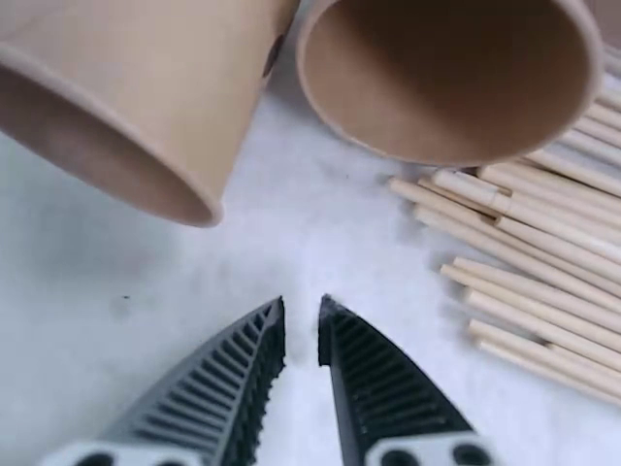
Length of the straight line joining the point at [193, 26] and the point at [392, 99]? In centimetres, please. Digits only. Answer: 7.2
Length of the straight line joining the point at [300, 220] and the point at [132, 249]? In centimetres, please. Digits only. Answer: 5.4
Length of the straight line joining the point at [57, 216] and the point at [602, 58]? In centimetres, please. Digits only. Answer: 15.0
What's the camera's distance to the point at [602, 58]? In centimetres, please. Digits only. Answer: 8.8
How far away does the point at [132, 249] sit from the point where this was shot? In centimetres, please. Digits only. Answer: 13.8
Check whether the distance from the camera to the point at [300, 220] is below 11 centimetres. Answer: no
